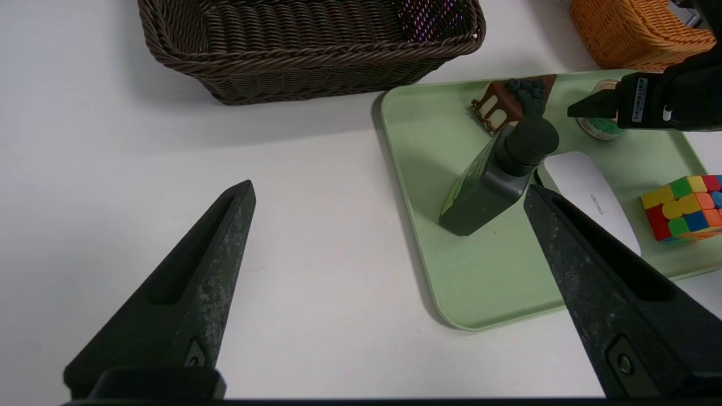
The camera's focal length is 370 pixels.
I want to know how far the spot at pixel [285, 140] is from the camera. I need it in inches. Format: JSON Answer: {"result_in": 14.8}
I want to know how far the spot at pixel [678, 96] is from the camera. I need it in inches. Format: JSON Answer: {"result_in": 12.2}
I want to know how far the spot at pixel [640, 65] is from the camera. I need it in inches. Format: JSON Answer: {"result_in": 18.7}
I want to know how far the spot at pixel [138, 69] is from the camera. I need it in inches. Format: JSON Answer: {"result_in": 15.1}
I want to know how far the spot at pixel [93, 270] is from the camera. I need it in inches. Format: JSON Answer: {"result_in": 11.9}
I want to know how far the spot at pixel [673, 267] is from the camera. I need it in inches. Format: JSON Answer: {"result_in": 15.2}
